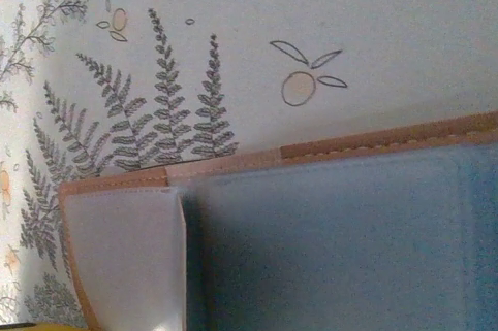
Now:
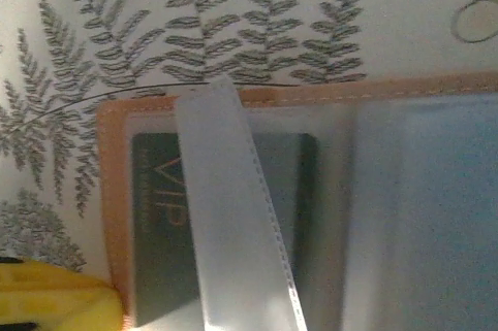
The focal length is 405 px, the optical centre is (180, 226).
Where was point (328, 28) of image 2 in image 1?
[206, 112]
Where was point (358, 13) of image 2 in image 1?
[222, 98]
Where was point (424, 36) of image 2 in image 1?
[266, 106]
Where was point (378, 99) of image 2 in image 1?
[250, 160]
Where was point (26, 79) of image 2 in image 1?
[35, 186]
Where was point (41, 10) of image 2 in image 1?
[36, 134]
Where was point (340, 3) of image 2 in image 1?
[209, 93]
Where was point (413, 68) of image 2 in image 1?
[266, 131]
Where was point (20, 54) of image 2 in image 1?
[29, 168]
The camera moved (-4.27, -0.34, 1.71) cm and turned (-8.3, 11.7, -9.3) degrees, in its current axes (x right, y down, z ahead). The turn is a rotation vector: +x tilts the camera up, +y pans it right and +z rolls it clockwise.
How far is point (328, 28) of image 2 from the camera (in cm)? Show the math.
Match in image 1: (206, 112)
Lens distortion: small
Without the rotation = (206, 112) rotated by (8.3, -11.7, 9.3) degrees = (146, 44)
Parallax in x = 146 - 328 = -182 px
Pixels from centre = 146 - 180 = -34 px
Depth = (focal length · move right - pixels from centre · move ahead) / parallax = (405 · (-4.27) - (-34) · 1.71) / (-182) = (-1729.35 - (-58.14)) / (-182) = -1671.21 / (-182) = 9.2 cm
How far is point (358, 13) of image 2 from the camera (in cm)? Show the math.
Match in image 1: (222, 98)
Lens distortion: small
Without the rotation = (222, 98) rotated by (8.3, -11.7, 9.3) degrees = (165, 33)
Parallax in x = 165 - 358 = -193 px
Pixels from centre = 165 - 180 = -15 px
Depth = (focal length · move right - pixels from centre · move ahead) / parallax = (405 · (-4.27) - (-15) · 1.71) / (-193) = (-1729.35 - (-25.65)) / (-193) = -1703.7 / (-193) = 8.8 cm
